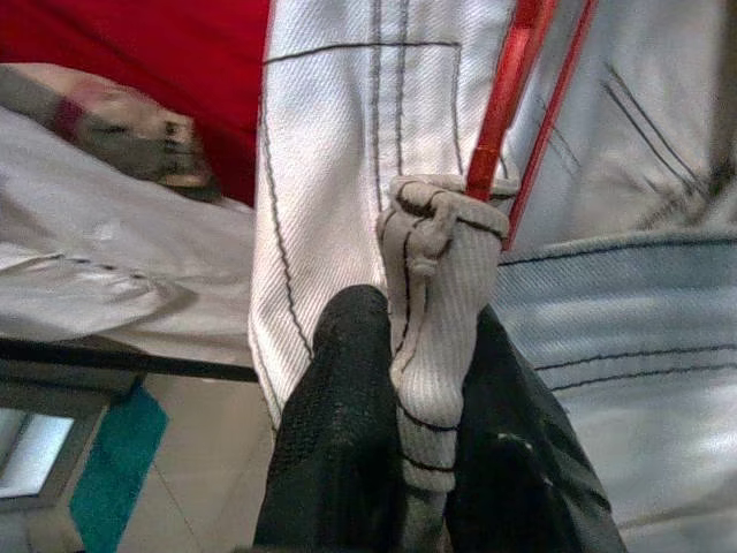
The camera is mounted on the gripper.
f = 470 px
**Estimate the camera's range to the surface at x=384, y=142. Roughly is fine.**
Somewhere near 10 centimeters.

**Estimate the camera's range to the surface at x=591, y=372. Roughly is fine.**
Somewhere near 10 centimeters.

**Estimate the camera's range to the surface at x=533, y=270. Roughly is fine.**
Somewhere near 10 centimeters.

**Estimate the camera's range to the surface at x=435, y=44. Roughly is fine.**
Somewhere near 10 centimeters.

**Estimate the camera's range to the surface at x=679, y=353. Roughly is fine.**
Somewhere near 11 centimeters.

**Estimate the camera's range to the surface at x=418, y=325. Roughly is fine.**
Somewhere near 6 centimeters.

